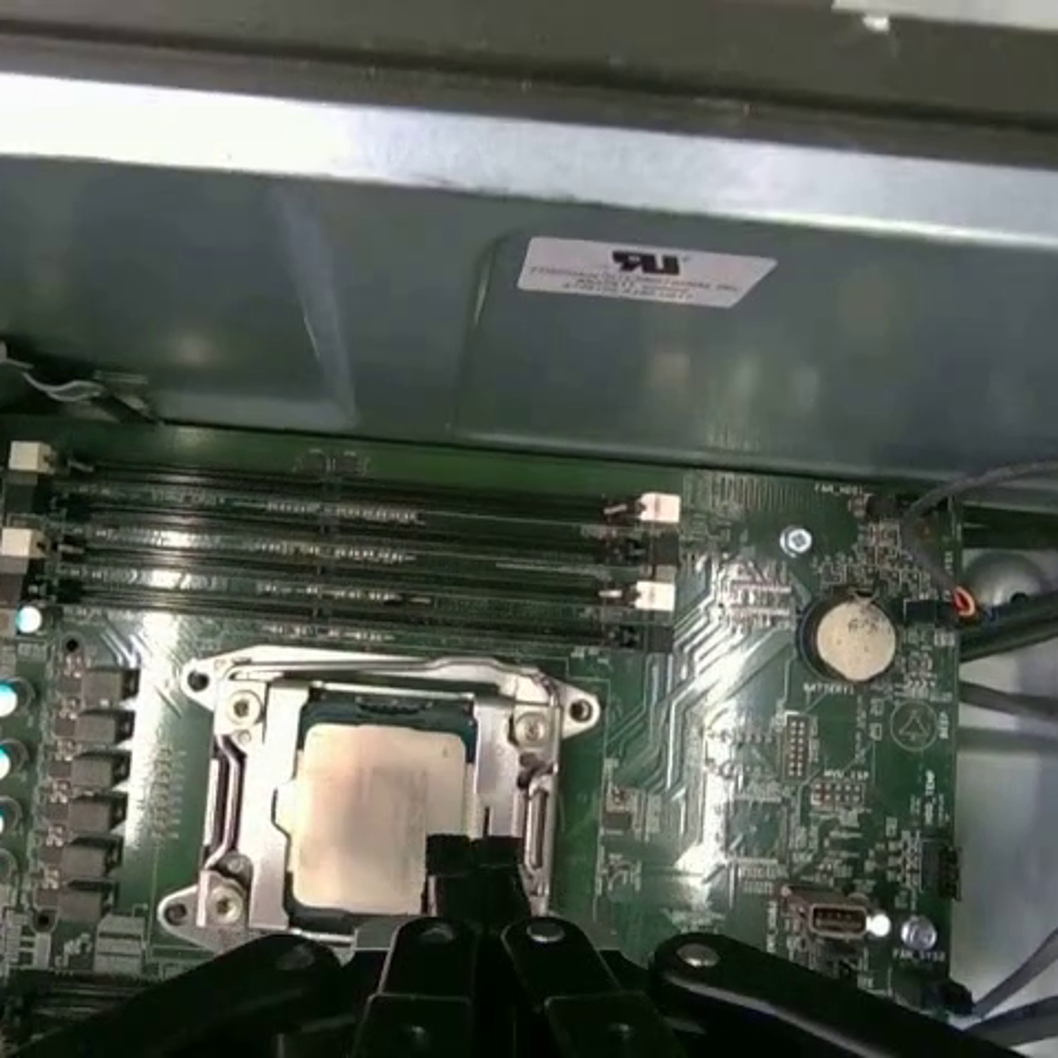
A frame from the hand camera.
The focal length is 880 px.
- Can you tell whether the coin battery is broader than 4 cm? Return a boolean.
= False
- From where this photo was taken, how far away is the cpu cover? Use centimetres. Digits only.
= 20.7
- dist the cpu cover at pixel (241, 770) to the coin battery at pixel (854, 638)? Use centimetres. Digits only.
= 15.2
